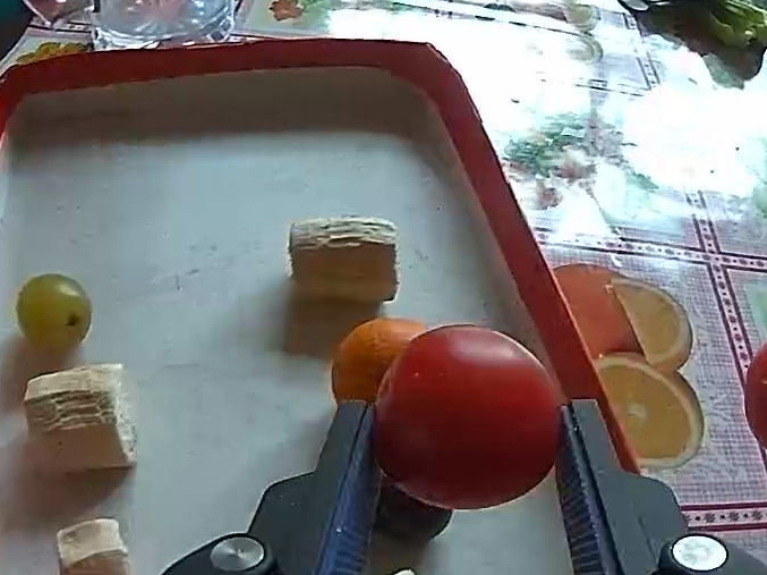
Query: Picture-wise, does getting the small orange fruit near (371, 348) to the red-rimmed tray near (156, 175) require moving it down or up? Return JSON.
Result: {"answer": "up"}
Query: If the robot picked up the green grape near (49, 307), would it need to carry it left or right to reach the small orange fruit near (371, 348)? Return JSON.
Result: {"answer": "right"}
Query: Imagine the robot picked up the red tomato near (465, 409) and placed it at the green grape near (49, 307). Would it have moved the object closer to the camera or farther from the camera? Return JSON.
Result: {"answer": "farther"}
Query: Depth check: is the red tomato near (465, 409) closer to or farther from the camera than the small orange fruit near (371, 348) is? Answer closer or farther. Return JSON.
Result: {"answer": "closer"}
